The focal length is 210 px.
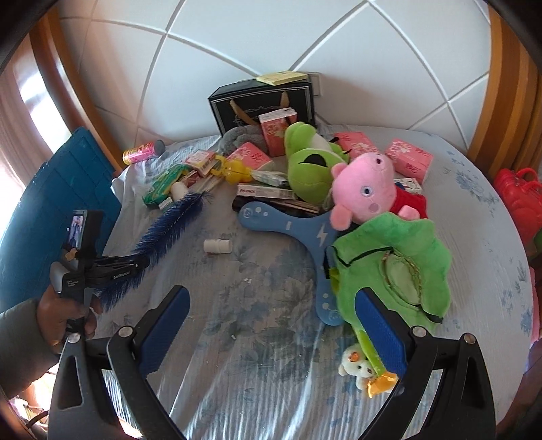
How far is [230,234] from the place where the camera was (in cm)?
41.7

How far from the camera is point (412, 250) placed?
26.1 centimetres

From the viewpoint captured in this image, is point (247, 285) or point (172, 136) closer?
point (247, 285)

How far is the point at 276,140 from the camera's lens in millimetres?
490

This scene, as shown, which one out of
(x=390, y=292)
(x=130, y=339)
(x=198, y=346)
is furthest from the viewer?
(x=198, y=346)

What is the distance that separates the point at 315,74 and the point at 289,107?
163mm

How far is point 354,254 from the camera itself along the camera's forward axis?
0.258 metres

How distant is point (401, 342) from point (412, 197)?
0.279m

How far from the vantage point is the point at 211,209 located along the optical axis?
47.0 cm

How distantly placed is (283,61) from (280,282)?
23.42 inches

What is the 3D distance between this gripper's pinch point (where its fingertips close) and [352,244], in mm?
182

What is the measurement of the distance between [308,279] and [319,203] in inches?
5.32

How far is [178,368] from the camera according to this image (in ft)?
0.887

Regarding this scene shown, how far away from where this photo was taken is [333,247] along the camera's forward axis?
26.5 cm

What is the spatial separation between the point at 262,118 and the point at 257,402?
574 millimetres

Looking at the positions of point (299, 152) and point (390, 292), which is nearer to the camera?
point (390, 292)

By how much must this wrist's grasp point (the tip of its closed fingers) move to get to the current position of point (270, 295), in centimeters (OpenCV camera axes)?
(-0.1, 7.2, 20.2)

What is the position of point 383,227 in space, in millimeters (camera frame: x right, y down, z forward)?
(156, -2, 258)

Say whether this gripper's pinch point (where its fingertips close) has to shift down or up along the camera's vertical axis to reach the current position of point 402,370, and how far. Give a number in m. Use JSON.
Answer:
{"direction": "down", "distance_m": 0.019}

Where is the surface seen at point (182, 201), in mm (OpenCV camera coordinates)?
(-180, -56, 397)

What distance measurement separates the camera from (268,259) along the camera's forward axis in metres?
0.370

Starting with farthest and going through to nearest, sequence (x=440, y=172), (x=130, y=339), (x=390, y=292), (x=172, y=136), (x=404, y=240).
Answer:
(x=172, y=136) > (x=440, y=172) > (x=404, y=240) > (x=390, y=292) > (x=130, y=339)

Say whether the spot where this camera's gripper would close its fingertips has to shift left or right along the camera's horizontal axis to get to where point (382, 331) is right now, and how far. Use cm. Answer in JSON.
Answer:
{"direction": "right", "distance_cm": 5.1}

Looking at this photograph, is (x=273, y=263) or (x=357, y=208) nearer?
(x=357, y=208)

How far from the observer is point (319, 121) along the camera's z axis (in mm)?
620

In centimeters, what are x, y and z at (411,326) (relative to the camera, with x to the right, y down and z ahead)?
(17.8, 12.3, 19.8)

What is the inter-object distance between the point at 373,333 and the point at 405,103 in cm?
72.8
